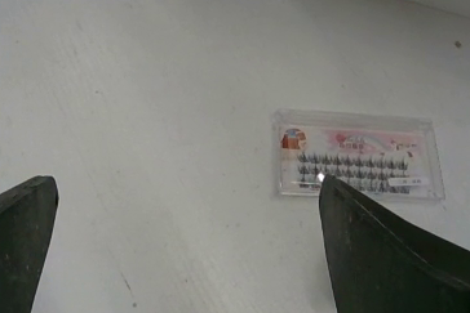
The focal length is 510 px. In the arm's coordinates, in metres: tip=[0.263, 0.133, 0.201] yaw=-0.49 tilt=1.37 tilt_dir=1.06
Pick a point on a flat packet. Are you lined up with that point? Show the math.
Flat packet: pixel (355, 156)
Going straight down, the gripper lands at: (164, 299)
Error right in the picture ≈ 0.132 m
Error up in the picture ≈ 0.102 m
Picture right, in the arm's axes = (cos(yaw), sin(yaw)) = (cos(-0.49), sin(-0.49)) = (0.882, -0.471)
Picture up, in the arm's axes = (-sin(yaw), cos(yaw)) = (0.471, 0.882)
Move = error right × picture right + error up × picture up = 0.132 × (0.882, -0.471) + 0.102 × (0.471, 0.882) = (0.164, 0.028) m
Target = tip + move = (0.263, 0.133) + (0.164, 0.028) = (0.427, 0.161) m
Length of the move = √(0.164² + 0.028²) = 0.166 m
Lined up (within 0.02 m)? 0.166 ≥ 0.02, so no
